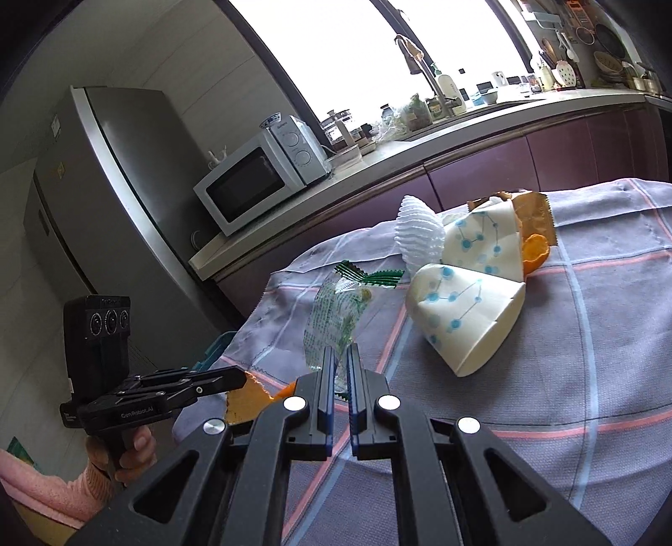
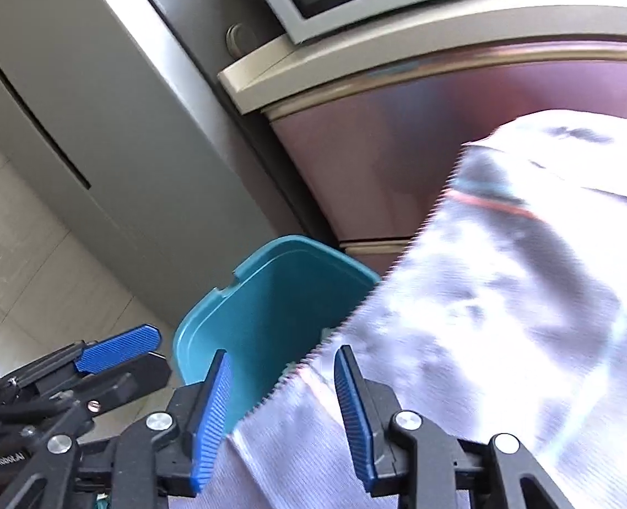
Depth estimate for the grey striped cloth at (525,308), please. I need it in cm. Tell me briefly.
Approximately 13.8 cm.
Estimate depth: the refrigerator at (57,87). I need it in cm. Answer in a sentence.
The depth is 48.9 cm.
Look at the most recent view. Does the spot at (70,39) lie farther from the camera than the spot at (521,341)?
yes
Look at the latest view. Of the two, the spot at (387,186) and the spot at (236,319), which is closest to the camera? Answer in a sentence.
The spot at (236,319) is closer to the camera.
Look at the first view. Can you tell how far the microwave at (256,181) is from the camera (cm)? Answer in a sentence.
I'd say 79.4 cm.
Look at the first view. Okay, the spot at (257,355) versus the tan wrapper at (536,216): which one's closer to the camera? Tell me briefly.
The tan wrapper at (536,216).
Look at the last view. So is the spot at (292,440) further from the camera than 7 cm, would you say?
yes
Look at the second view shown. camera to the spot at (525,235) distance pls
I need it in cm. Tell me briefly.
Roughly 15.9 cm.
